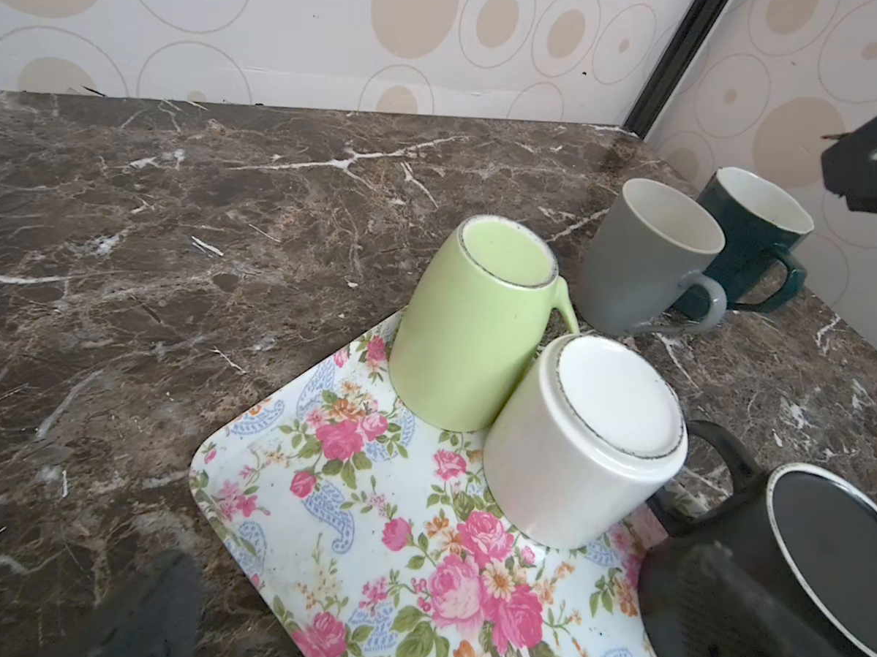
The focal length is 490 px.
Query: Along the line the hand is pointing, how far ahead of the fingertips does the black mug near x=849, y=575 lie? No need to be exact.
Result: 7 cm
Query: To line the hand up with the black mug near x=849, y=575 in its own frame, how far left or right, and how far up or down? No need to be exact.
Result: right by 17 cm; down by 10 cm
